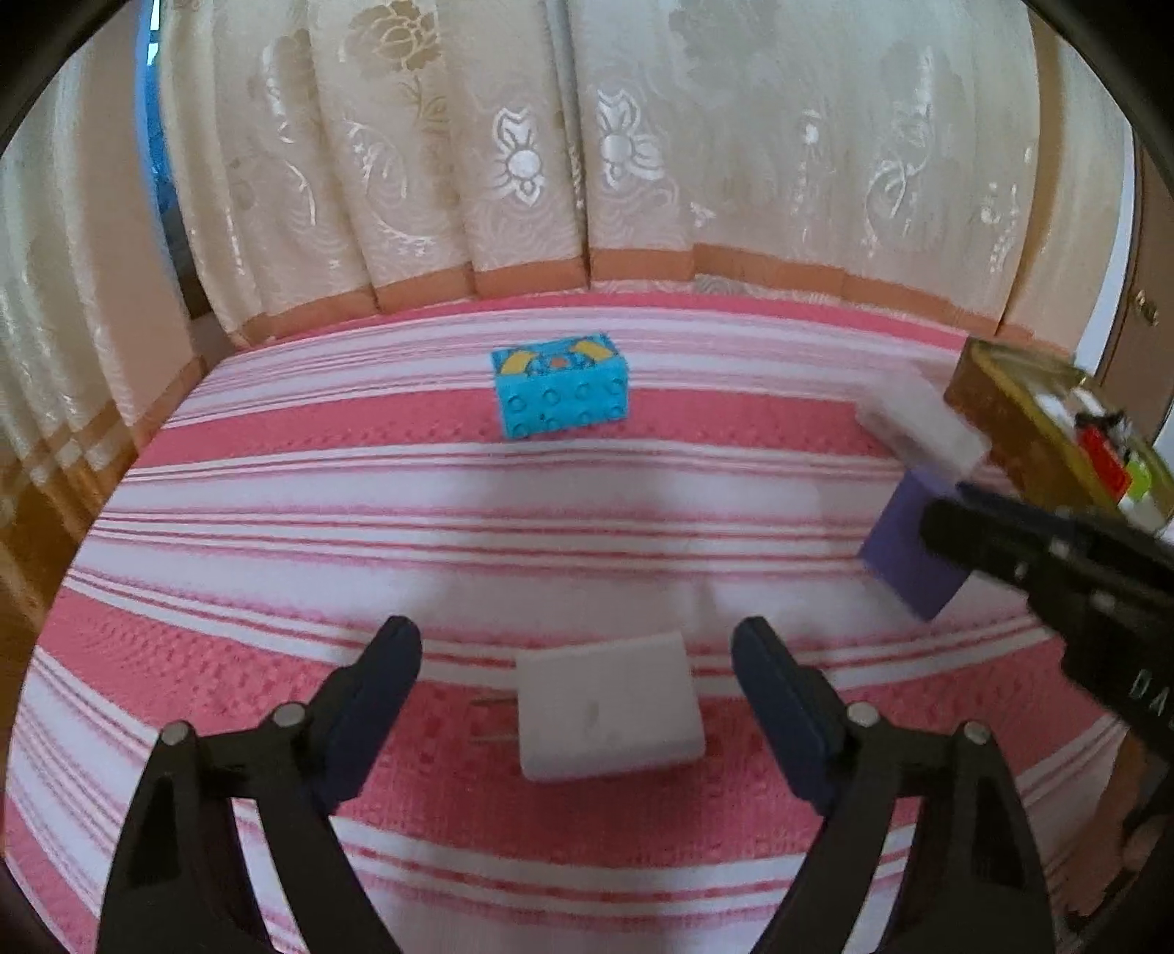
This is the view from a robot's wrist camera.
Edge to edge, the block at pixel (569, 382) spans 0.063 metres.
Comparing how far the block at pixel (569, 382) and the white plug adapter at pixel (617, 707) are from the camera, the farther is the block.
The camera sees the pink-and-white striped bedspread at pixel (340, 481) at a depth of 0.205 metres.
